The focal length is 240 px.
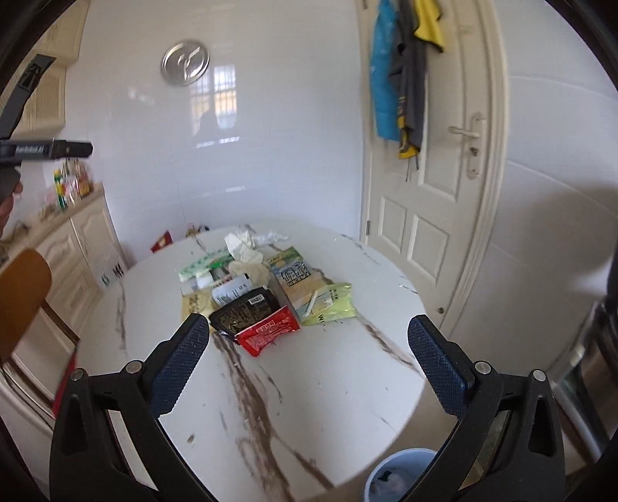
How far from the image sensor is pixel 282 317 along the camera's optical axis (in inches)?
10.67

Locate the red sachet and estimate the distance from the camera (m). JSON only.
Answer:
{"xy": [269, 330], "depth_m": 0.266}

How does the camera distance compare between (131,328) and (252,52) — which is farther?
(252,52)

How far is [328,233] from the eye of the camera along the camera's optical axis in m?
0.53

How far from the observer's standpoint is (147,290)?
365mm

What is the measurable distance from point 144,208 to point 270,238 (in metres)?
1.23

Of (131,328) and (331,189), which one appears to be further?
(331,189)

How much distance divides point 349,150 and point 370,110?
31.8 centimetres

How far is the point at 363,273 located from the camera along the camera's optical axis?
39.4 centimetres

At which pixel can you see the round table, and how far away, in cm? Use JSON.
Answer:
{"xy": [309, 386], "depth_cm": 21.9}

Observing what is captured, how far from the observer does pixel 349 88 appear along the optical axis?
4.145ft

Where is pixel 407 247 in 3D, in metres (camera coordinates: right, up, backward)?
(0.543, 0.006, -1.220)

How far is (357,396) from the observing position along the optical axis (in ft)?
0.67

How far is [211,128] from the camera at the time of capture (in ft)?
3.83

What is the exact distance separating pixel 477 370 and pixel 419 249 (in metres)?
1.18

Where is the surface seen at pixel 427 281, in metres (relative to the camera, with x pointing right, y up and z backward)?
(0.602, -0.163, -1.083)

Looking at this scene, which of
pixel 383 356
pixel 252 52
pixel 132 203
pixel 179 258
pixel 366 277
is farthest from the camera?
pixel 132 203

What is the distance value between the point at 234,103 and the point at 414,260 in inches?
52.26

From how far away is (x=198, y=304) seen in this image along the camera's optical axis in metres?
0.33
